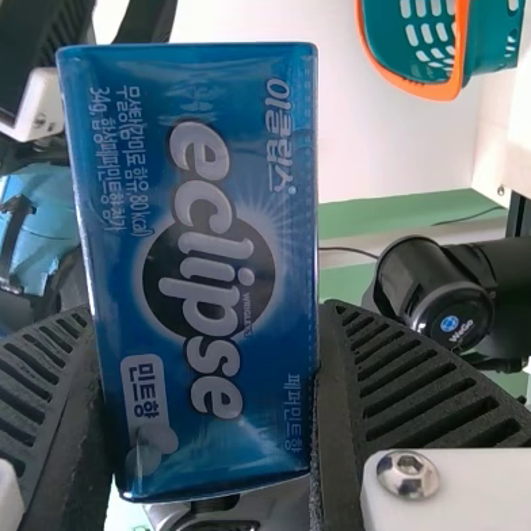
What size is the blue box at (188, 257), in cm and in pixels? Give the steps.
Actual size: about 7.2 cm
Opposite edges: (186, 46), (191, 498)
Apparent size = sqrt((191 - 186)^2 + (498 - 46)^2) = 452 px
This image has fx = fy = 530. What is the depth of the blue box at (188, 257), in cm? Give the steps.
Distance = focal length * actual size / apparent size = 530 * 7.2 / 452 = 8.4 cm
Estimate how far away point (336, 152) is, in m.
0.79
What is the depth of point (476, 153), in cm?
80.6
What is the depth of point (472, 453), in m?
0.07
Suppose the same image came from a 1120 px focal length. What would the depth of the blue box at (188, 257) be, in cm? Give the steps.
Distance = focal length * actual size / apparent size = 1120 * 7.2 / 452 = 17.8 cm
